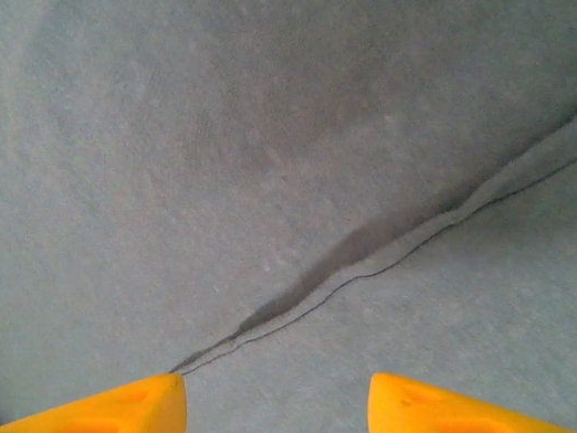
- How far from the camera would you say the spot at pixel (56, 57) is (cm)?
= 15.4
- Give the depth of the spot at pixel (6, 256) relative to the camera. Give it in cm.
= 21.1
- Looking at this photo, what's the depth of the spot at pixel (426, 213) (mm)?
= 121
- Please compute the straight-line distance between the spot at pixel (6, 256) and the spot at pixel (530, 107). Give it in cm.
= 23.0
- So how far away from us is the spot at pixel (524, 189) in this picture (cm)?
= 10.9
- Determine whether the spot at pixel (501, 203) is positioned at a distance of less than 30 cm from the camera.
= yes
